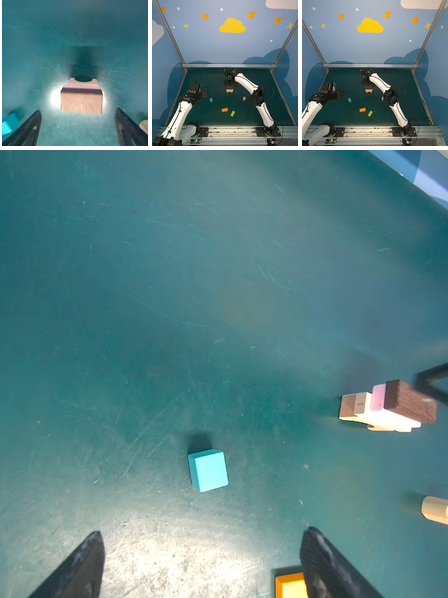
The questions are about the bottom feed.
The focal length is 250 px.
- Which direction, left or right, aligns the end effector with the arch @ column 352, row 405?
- right
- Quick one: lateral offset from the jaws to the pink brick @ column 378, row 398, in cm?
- right by 20 cm
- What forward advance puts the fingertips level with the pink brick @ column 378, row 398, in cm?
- 18 cm
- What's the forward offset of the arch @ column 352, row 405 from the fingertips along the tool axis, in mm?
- 203 mm
